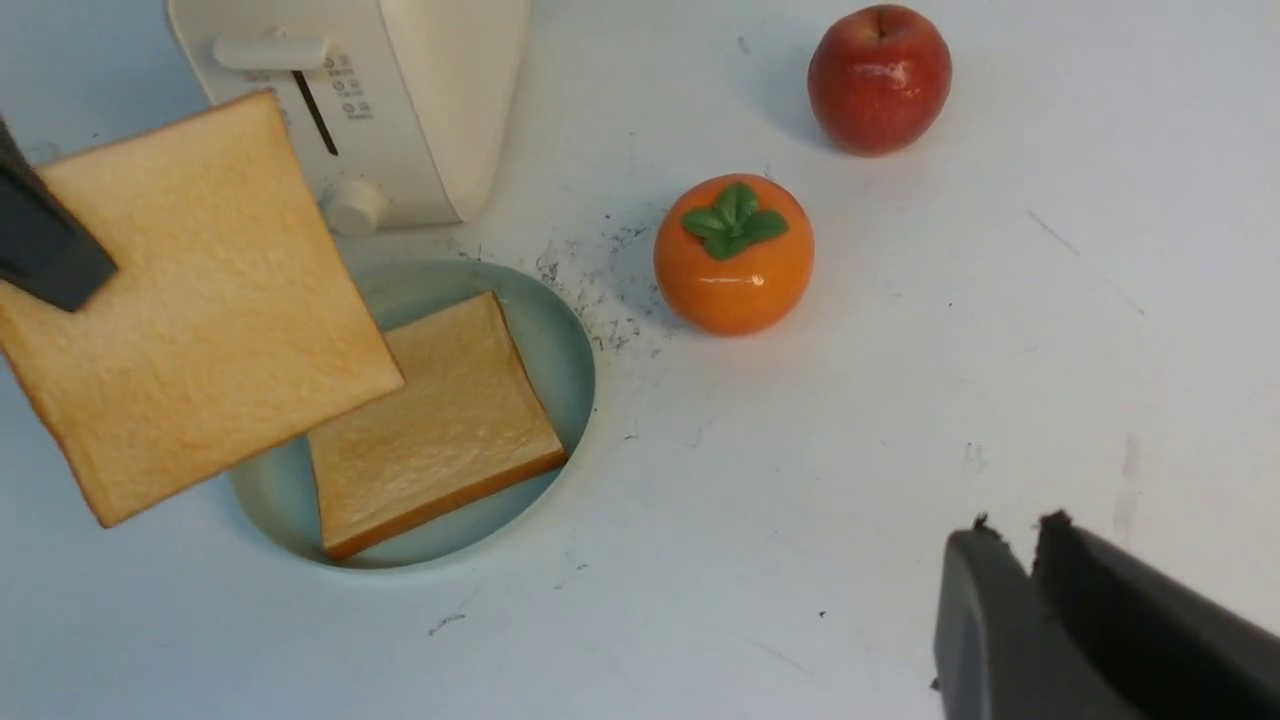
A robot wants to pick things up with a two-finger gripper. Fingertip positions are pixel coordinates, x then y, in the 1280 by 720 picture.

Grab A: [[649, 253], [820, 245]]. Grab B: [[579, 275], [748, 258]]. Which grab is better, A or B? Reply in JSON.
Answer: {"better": "A", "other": "finger_hits_object"}

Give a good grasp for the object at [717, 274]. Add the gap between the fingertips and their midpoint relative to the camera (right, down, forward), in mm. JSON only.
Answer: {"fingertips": [[648, 272], [821, 258]], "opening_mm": 90, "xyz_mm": [39, -57, 471]}

